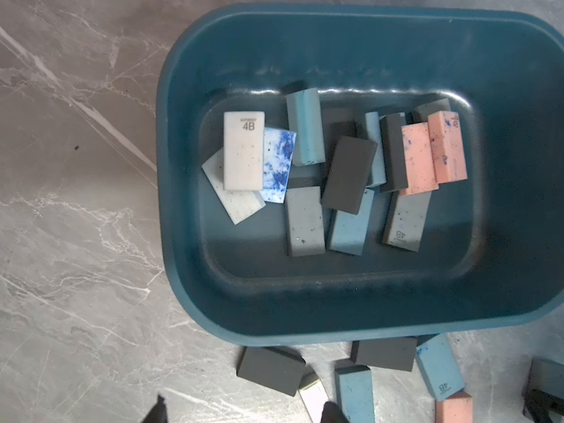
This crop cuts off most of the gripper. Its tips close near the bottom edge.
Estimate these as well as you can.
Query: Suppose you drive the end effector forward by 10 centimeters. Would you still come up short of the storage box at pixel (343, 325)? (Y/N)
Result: N
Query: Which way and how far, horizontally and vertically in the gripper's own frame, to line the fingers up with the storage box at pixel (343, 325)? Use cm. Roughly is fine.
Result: right 5 centimeters / down 3 centimeters
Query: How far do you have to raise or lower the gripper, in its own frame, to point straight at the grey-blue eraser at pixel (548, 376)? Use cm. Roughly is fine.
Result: down 12 centimeters
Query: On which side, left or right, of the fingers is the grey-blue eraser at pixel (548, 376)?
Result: right
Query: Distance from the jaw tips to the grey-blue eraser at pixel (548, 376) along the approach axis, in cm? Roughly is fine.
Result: 12 centimeters
